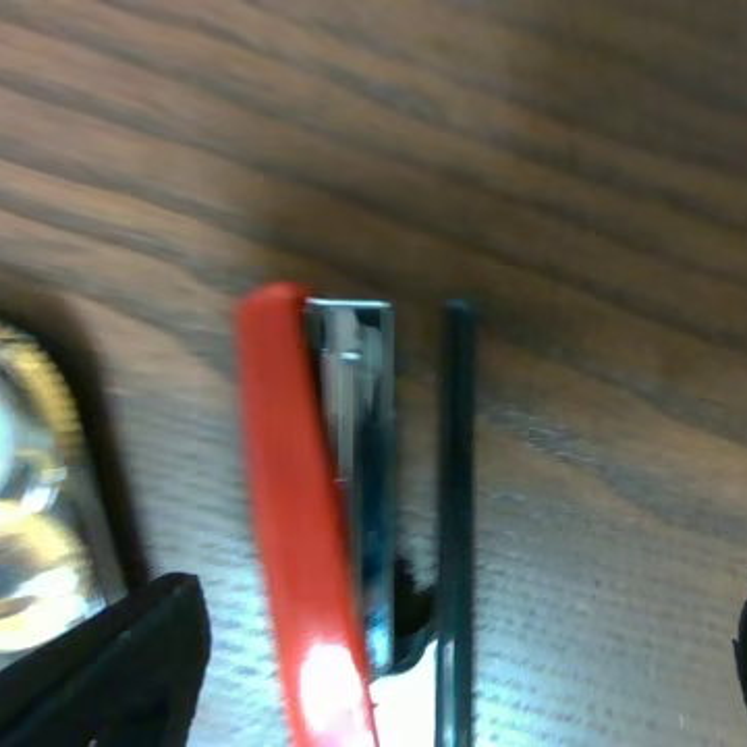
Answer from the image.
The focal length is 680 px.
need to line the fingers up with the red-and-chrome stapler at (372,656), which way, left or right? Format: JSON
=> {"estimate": "left"}
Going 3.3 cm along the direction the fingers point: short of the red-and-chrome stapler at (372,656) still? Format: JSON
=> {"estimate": false}
